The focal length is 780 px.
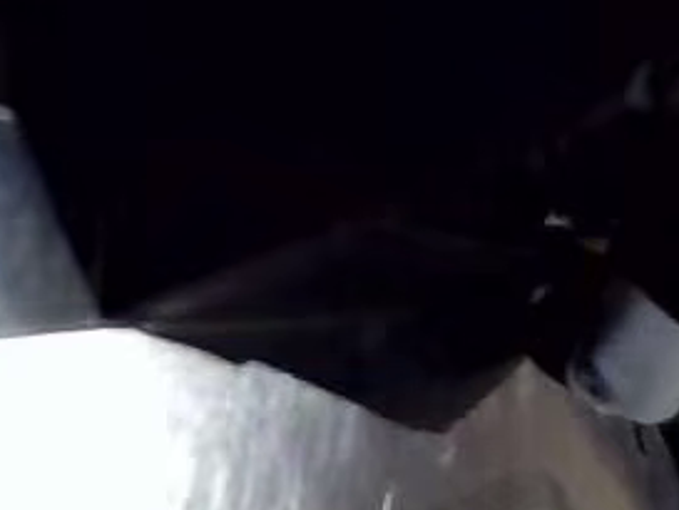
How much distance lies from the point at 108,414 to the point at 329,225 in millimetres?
28

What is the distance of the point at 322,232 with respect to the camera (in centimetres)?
8.0

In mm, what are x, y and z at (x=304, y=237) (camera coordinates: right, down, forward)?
(-3, -2, 80)

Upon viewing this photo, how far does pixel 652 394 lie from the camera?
0.10 m

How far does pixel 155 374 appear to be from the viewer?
7.1cm

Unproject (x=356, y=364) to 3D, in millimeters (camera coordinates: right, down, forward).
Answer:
(2, 13, 92)

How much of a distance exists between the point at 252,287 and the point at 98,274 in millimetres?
16

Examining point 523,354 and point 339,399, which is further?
point 523,354

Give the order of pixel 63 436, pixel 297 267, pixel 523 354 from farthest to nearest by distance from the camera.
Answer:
pixel 523 354 → pixel 297 267 → pixel 63 436

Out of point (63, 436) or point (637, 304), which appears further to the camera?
point (637, 304)

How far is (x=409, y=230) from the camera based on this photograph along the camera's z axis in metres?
0.09

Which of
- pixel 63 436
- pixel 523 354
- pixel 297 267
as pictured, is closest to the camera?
pixel 63 436

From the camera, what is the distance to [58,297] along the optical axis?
69mm

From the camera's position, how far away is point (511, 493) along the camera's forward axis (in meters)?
0.11

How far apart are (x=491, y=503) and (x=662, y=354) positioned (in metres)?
0.04

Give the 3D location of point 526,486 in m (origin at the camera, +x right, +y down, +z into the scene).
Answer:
(0.029, 0.036, 0.116)

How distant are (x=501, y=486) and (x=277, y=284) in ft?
0.17

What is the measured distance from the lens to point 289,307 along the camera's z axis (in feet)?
0.28

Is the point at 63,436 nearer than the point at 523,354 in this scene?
Yes

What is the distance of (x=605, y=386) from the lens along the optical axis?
102 millimetres

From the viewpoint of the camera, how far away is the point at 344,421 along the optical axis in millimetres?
90
